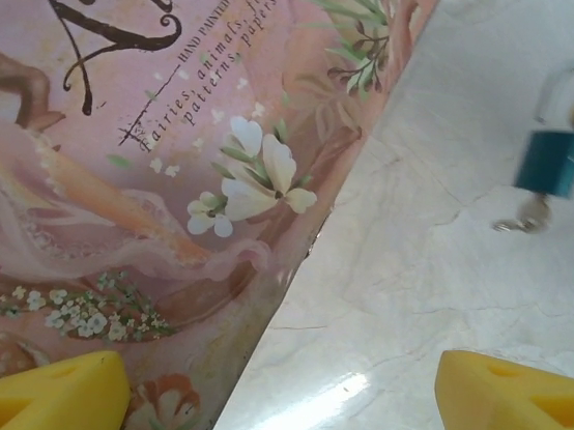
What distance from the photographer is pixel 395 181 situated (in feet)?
0.79

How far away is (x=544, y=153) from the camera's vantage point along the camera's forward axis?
0.16 m

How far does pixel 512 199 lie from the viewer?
28.0cm

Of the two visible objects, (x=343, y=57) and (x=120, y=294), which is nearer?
(x=120, y=294)

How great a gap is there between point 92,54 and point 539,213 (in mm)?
165

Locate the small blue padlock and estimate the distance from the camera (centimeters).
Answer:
(552, 162), 15.6 centimeters

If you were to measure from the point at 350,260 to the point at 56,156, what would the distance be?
0.16 m

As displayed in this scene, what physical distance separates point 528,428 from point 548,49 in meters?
0.34

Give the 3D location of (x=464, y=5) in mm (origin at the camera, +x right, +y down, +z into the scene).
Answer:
(123, -145, 285)

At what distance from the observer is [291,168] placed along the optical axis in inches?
4.51

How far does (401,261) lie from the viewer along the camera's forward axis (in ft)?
0.77

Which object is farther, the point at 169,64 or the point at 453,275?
the point at 453,275

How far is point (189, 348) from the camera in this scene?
98 millimetres

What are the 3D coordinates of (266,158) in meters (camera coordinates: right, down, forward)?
(-0.006, -0.015, 0.111)

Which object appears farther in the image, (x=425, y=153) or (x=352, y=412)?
(x=425, y=153)

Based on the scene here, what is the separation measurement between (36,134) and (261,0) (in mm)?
71

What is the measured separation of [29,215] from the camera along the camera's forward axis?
0.09m

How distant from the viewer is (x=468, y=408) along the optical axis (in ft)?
0.26
